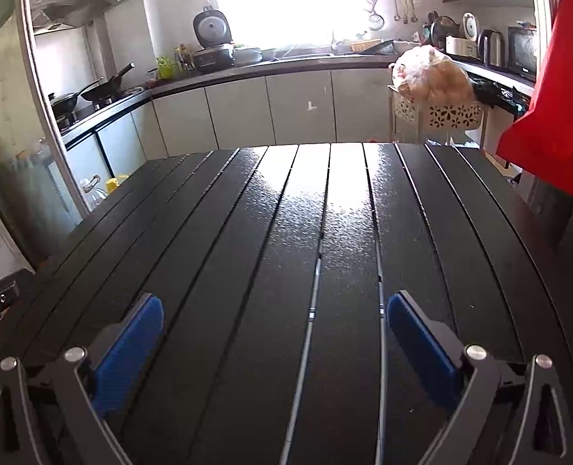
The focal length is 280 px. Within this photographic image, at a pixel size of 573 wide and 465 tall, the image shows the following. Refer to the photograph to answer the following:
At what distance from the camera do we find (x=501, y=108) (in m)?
0.651

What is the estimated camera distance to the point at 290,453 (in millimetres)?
137

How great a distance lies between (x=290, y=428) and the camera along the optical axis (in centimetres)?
15.1

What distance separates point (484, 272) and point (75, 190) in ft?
3.369

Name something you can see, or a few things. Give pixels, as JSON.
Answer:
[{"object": "red bag", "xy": [566, 95]}]

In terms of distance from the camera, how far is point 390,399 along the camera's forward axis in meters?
0.157

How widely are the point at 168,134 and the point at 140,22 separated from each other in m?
0.965

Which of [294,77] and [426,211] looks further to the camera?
[294,77]

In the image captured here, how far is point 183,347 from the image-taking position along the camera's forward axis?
209 millimetres

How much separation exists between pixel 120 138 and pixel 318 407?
162.7 cm

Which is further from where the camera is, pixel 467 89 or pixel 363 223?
pixel 467 89

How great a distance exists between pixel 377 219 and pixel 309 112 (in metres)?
1.475

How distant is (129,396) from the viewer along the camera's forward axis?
171 mm

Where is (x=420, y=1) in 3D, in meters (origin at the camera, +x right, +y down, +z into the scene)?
(1.055, -1.733, 1.393)

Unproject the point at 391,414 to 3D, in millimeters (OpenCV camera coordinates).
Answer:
(70, 122, 148)

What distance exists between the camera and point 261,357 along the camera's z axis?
0.198m

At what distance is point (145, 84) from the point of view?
168.3 cm

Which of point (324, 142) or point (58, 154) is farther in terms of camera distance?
point (324, 142)
